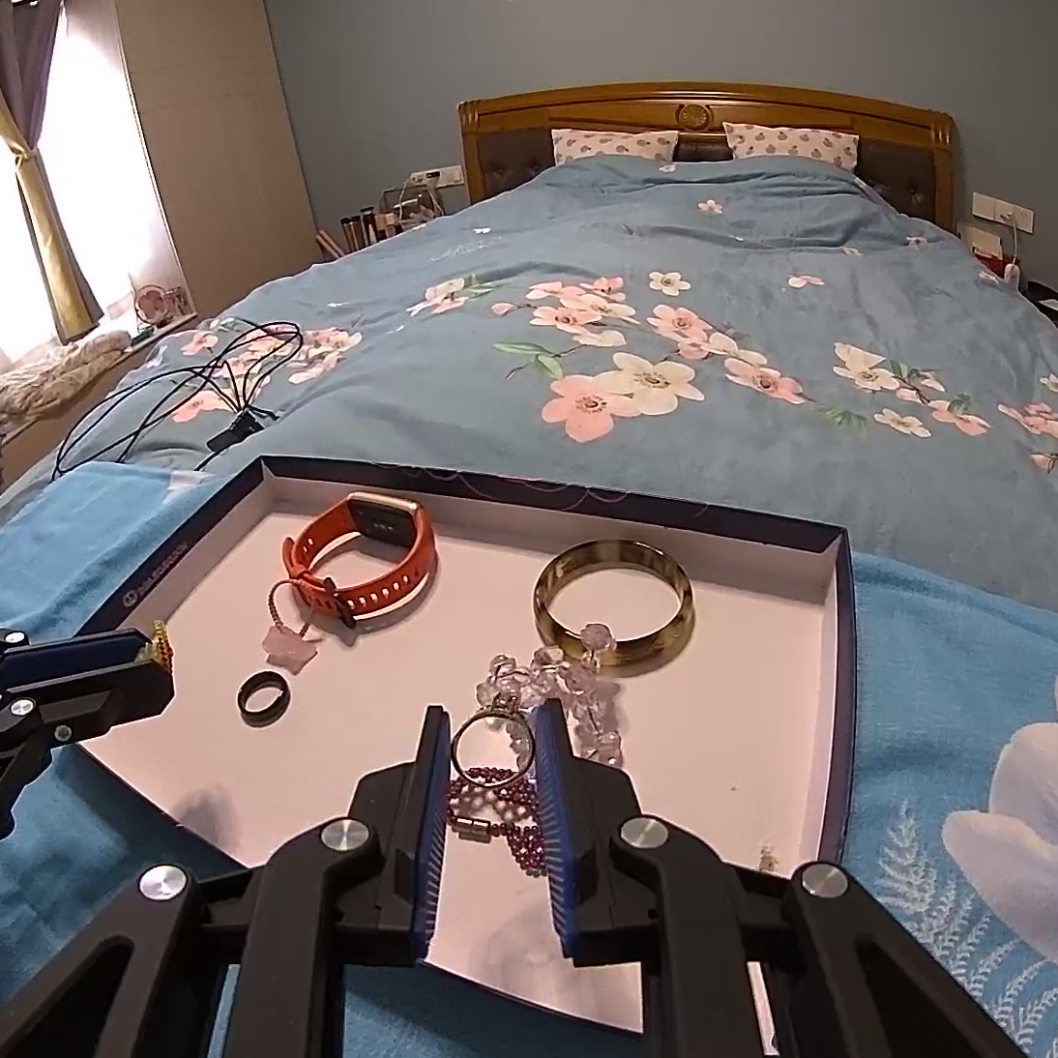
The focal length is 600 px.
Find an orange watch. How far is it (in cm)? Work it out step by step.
Location: (391, 521)
Endpoints: (302, 599), (425, 513)
Span in pixels = √((425 - 302)² + (599 - 513)²) = 150 px
Physical span ≈ 6.4 cm
Distance = focal length × physical span / span in pixels = 600 × 6.4 / 150 = 25.6 cm
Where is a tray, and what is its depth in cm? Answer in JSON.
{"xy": [735, 730], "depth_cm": 18.1}
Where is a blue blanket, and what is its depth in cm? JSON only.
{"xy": [993, 700], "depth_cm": 15.8}
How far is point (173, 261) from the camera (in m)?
1.945
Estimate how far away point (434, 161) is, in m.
2.039
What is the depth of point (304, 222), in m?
2.422
